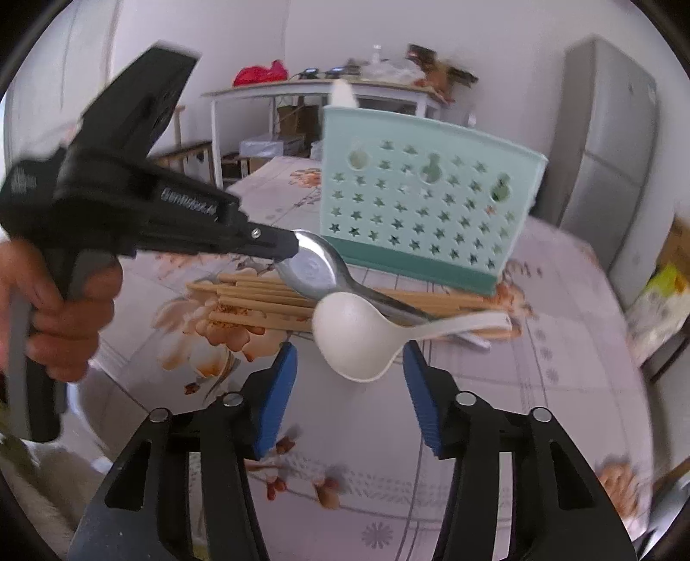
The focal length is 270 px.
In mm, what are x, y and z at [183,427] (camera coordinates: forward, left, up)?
(63, 54, -46)

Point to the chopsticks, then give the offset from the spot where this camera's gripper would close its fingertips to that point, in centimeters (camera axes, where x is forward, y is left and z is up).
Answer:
(259, 298), offset (7.2, 7.5, 2.5)

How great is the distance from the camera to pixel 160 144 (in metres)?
1.27

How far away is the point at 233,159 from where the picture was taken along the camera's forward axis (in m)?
1.68

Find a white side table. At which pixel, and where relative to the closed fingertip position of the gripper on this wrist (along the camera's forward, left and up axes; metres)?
(302, 89), offset (0.747, 0.211, 0.846)

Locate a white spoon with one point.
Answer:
(356,341)

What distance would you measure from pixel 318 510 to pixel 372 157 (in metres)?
0.23

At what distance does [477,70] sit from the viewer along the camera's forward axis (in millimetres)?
1359

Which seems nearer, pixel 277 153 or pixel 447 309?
pixel 447 309

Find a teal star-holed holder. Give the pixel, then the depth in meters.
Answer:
[425, 207], 0.208 meters

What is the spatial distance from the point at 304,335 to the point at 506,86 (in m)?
2.27

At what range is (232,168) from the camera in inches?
67.78

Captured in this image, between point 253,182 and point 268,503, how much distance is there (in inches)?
18.26

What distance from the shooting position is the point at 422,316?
18.6 centimetres

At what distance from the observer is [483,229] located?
0.20 metres

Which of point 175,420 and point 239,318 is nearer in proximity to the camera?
point 175,420

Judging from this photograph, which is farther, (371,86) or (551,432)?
(371,86)

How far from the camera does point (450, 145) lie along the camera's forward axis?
0.17 meters

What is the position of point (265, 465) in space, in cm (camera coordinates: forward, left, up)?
(10.8, 4.5, -9.3)

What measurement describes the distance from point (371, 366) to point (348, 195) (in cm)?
14.0

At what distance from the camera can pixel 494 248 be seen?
0.696ft
